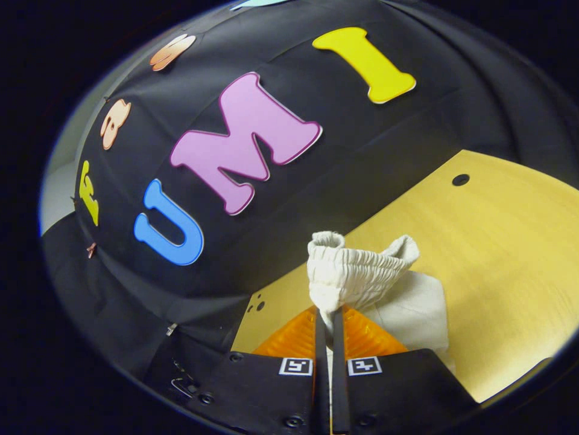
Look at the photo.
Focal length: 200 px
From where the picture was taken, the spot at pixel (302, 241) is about 0.643 meters away.
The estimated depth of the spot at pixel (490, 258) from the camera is 0.173 meters.
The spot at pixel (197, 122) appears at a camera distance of 0.415 meters.
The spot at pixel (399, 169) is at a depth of 0.494 meters.
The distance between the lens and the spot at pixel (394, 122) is 0.412 meters.
